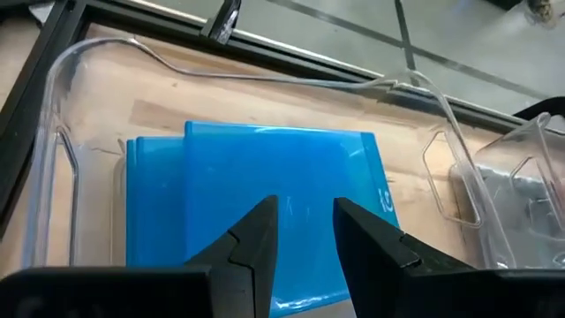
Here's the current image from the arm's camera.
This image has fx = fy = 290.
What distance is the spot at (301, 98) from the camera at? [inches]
I'd estimate 12.5 inches.
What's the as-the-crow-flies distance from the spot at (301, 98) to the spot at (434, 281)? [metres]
~0.285 metres
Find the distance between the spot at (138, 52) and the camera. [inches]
Its depth is about 10.3 inches.
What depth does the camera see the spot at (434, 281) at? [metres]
Roughly 0.049 metres from the viewpoint.
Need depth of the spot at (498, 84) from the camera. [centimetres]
Maybe 232.7 centimetres.
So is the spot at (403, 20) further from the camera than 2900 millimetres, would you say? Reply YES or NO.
NO
